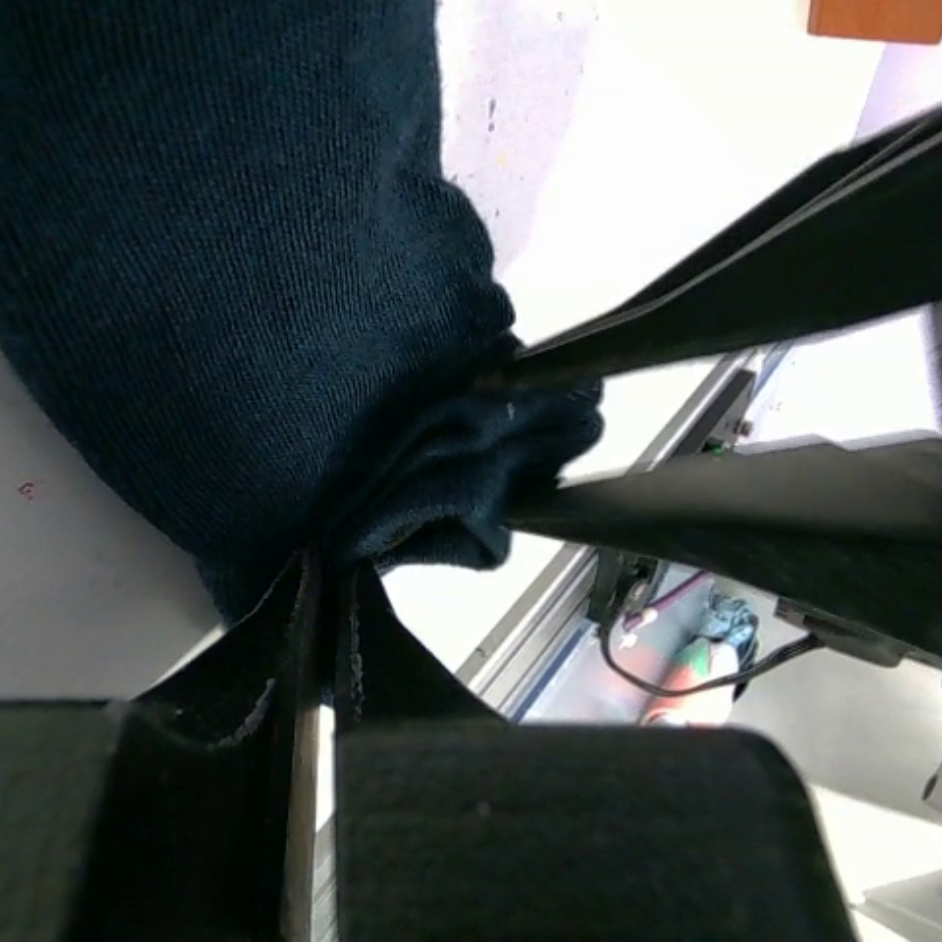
### From this vantage point, how far off is the plain dark navy fabric sock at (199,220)?
Roughly 3.9 inches.

### Tell me which way, left or right, the TCP should go for the plain dark navy fabric sock.
Left.

